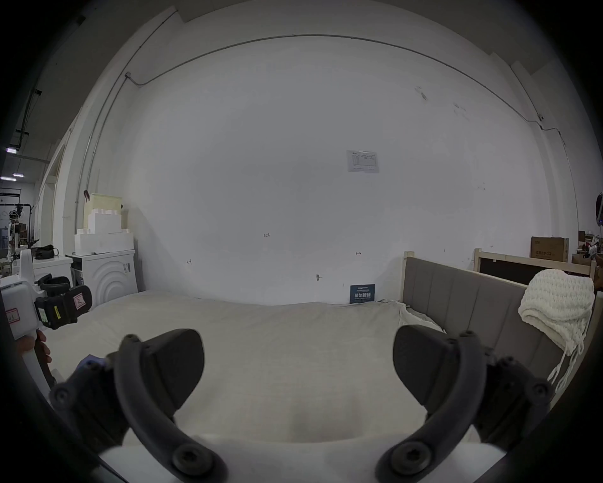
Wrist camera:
Does the spot at column 317, row 191 lie farther from the camera than the spot at column 425, row 305?
Yep.
Does the spot at column 366, row 317 lie farther from the camera than the spot at column 179, row 151?
Nope.
The spot at column 307, row 234 is how far from the camera (millimetres)?
1170
How far does the spot at column 254, row 195 lie from the point of view of this shot (millimetres)?
1177
Compute the depth of the spot at column 361, row 223 in camera coordinates. [millimetres]
1152
Report the point-to-point distance between the spot at column 307, row 234 and the spot at column 361, row 223. [millimetres]
364
